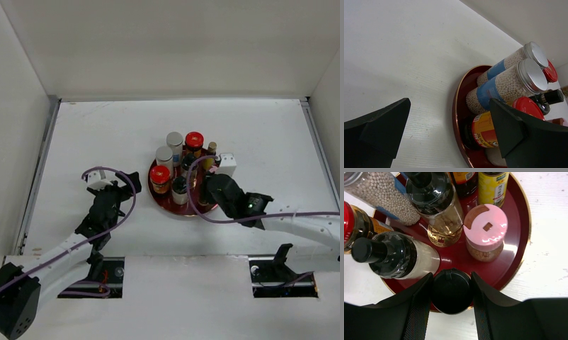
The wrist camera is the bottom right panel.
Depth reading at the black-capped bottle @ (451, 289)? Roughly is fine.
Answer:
5 inches
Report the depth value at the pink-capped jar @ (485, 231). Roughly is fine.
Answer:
6 inches
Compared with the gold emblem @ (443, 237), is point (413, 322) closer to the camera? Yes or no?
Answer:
yes
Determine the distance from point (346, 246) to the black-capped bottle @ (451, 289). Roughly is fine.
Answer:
6 inches
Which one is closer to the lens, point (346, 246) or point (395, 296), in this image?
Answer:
point (395, 296)
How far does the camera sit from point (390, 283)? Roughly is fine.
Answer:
10 inches
